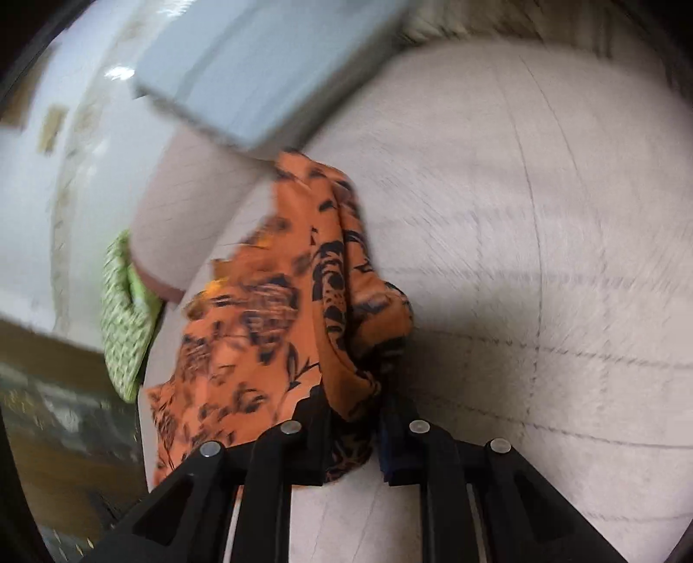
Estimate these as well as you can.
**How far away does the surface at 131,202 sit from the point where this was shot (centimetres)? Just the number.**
57.7

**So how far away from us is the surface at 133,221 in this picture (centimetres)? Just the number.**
42.7

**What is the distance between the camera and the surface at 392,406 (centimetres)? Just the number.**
9.3

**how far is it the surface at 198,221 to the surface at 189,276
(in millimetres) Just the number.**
145

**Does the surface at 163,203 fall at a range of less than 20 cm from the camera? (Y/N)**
N

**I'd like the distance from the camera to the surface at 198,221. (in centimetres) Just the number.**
44.0

